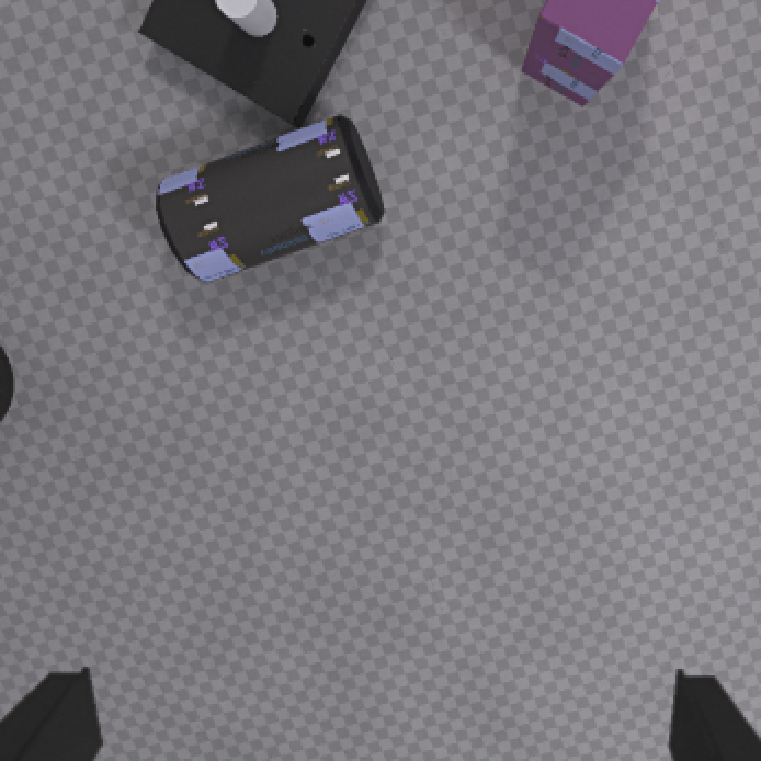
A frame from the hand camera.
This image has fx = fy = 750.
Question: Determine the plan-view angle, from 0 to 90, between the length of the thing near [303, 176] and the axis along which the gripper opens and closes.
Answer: 19°

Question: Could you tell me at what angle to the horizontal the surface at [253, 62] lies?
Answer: 0°

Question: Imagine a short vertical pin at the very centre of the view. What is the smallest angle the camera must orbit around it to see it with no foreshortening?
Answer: 76°

